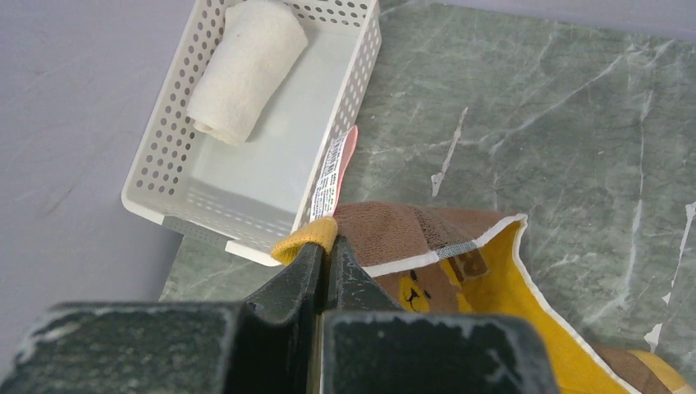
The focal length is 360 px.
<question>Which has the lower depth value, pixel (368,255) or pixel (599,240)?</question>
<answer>pixel (368,255)</answer>
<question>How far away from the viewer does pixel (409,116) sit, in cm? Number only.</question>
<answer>40.2</answer>
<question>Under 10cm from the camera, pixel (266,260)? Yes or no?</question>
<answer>no</answer>
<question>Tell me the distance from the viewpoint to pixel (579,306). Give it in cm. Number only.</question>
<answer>33.1</answer>
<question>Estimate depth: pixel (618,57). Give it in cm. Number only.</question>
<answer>35.7</answer>
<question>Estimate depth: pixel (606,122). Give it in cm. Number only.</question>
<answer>35.0</answer>
